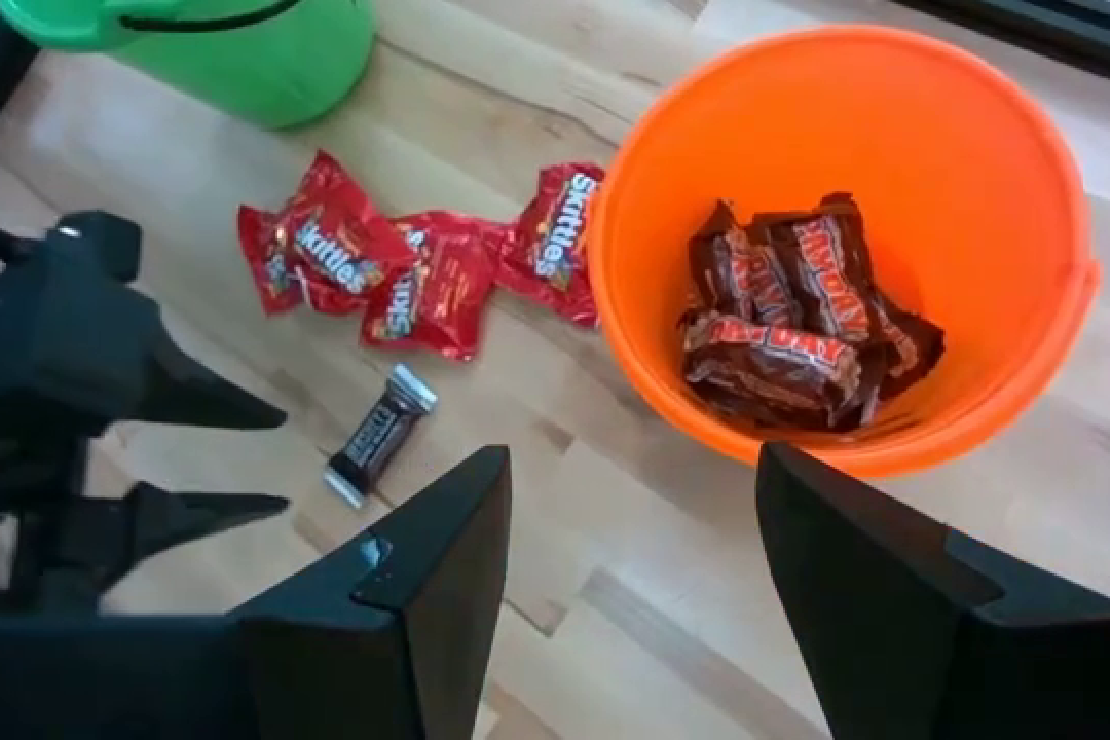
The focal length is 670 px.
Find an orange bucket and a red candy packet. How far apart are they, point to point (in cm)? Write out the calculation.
Orange bucket: at (858, 109), depth ≈ 24.1 cm
Red candy packet: at (541, 253), depth ≈ 34.6 cm
Difference in the image plane ≈ 12.7 cm
Depth difference = 34.6 - 24.1 = 10.5 cm
Straight-line distance = sqrt(difference in the image plane^2 + depth difference^2) = sqrt(12.7^2 + 10.5^2) = 16.5 cm
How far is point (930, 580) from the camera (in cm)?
6.3
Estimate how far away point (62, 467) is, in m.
0.232
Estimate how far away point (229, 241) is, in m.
0.418
